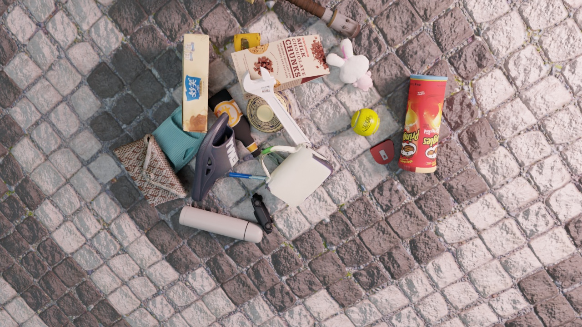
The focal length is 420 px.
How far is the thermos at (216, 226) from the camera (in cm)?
111.7
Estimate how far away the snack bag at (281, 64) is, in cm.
95.5
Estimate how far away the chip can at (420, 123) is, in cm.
95.4
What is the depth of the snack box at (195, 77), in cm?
95.7
